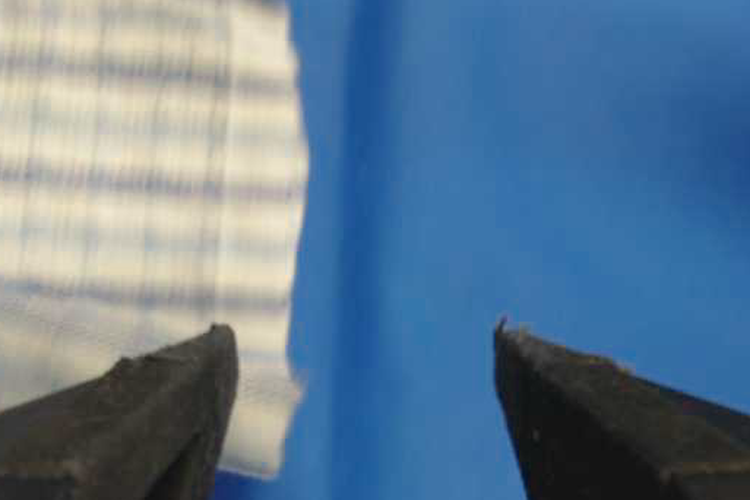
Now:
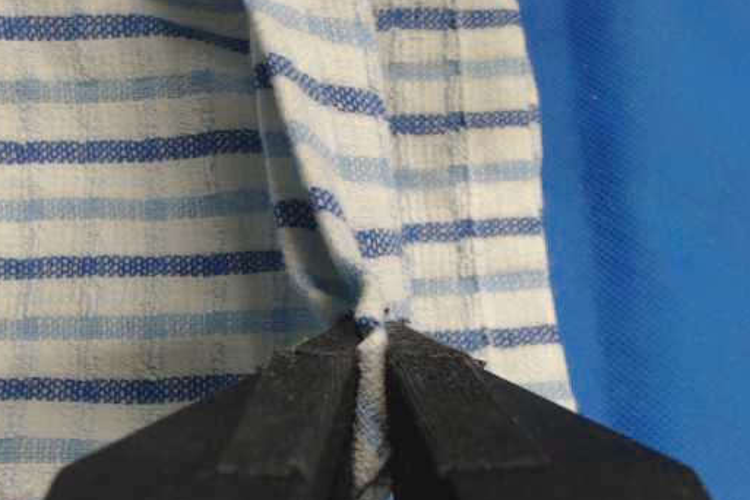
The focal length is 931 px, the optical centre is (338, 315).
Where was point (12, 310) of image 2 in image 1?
out of view
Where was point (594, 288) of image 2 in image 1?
[343, 410]
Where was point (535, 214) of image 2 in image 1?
[281, 352]
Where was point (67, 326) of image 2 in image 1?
out of view
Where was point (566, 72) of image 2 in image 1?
[347, 186]
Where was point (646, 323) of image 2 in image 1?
[389, 448]
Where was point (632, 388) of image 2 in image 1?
out of view
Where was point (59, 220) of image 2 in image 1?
out of view
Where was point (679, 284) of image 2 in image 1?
[425, 411]
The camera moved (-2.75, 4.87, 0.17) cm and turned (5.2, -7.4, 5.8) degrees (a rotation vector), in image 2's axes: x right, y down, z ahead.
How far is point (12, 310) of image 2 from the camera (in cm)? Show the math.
In image 1: out of view, so can't triangulate
Estimated depth ~ 19.1 cm
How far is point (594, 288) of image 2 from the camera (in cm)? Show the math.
In image 1: (343, 410)
Lens distortion: small
Corrected for the turn = (343, 410) rotated by (-5.2, 7.4, -5.8) degrees = (479, 491)
Disparity in y = 491 - 288 = 203 px
Pixels from centre = 491 - 315 = 176 px
Depth = (focal length * move down - pixels from centre * move ahead) / disparity = (931 * 4.87 - 176 * 0.17) / 203 = (4533.97 - 29.92) / 203 = 4504.05 / 203 = 22.2 cm
